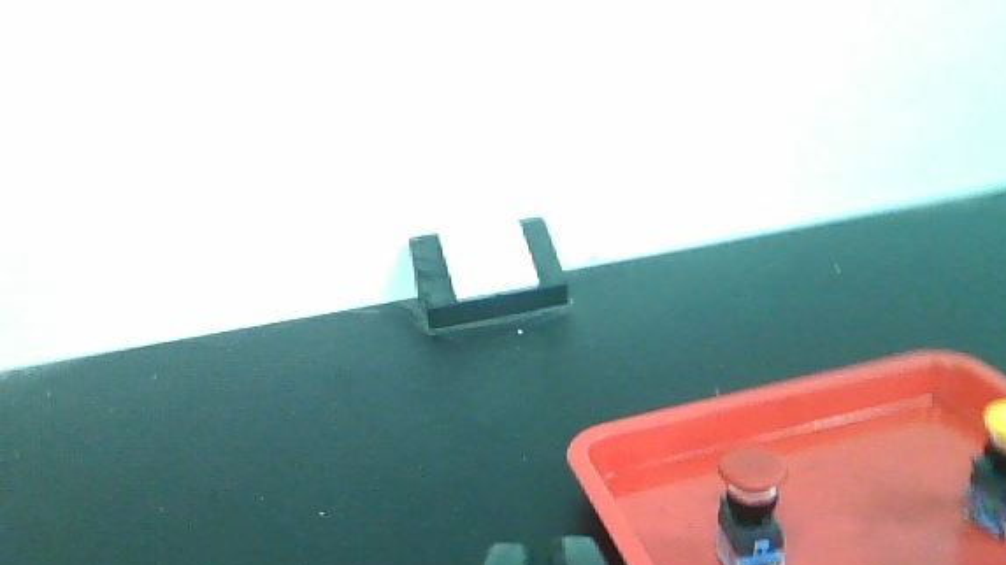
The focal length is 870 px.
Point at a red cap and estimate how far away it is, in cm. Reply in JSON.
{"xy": [750, 469], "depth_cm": 48.7}
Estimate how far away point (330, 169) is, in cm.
85.0
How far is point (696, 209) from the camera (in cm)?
98.1
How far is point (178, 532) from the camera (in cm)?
60.4
